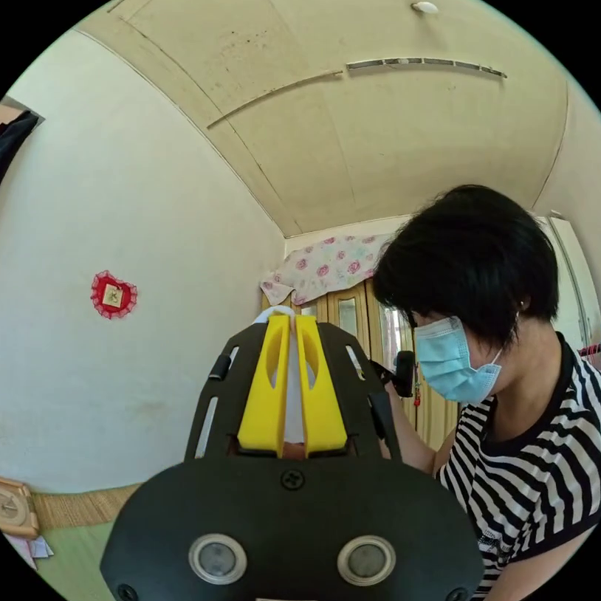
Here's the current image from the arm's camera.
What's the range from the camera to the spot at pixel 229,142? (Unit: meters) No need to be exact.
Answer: approximately 1.62 m
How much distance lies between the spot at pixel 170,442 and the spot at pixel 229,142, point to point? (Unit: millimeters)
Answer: approximately 2562 mm
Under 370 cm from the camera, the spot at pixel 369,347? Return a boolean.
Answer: true
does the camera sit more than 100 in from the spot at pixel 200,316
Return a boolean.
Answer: false
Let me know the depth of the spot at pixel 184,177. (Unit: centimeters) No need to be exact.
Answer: approximately 140 cm
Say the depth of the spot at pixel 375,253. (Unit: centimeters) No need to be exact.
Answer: approximately 192 cm
